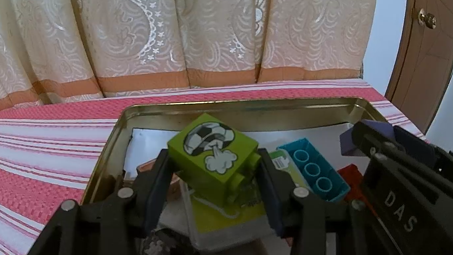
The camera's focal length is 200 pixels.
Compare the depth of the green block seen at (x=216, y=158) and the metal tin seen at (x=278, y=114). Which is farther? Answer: metal tin
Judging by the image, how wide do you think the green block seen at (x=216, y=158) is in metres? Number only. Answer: 0.046
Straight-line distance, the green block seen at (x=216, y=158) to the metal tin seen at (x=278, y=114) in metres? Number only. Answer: 0.146
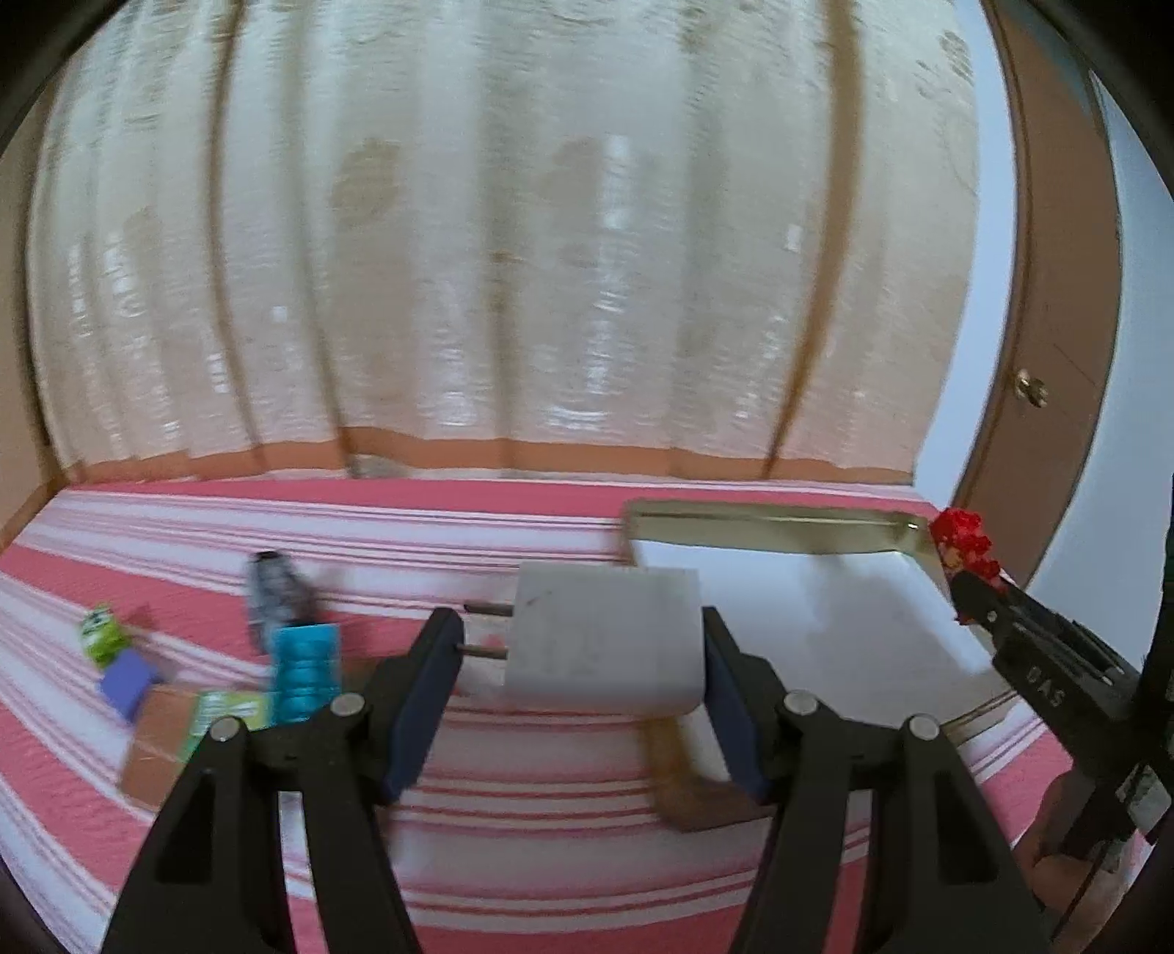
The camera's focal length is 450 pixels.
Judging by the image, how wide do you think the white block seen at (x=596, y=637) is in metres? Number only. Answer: 0.045
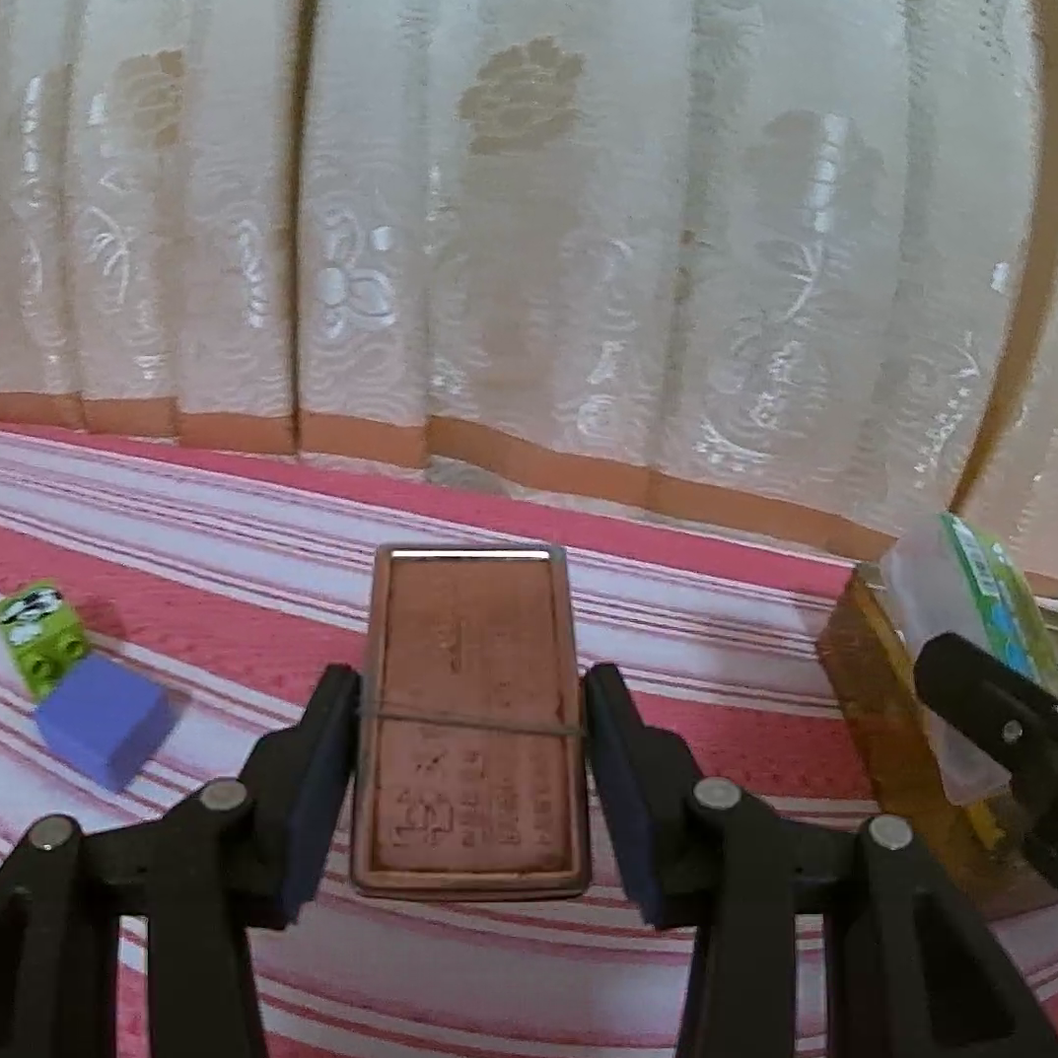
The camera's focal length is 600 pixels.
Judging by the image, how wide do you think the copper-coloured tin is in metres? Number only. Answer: 0.041
